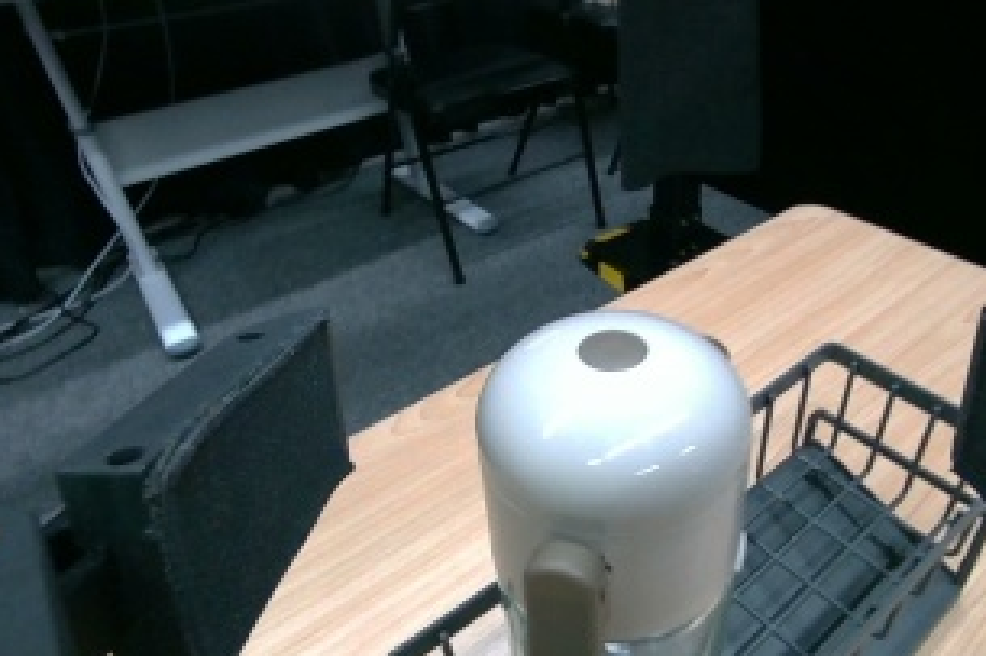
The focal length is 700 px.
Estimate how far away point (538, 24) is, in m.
1.927
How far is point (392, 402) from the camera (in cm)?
136.8
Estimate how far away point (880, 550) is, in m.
0.320
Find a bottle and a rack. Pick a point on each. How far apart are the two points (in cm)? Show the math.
Bottle: at (612, 412), depth ≈ 13.1 cm
Rack: at (868, 525), depth ≈ 32.7 cm
Gap in the image plane ≈ 14.5 cm
Depth gap = 32.7 - 13.1 = 19.6 cm
Total distance = sqrt(gap in the image plane^2 + depth gap^2) = sqrt(14.5^2 + 19.6^2) = 24.4 cm
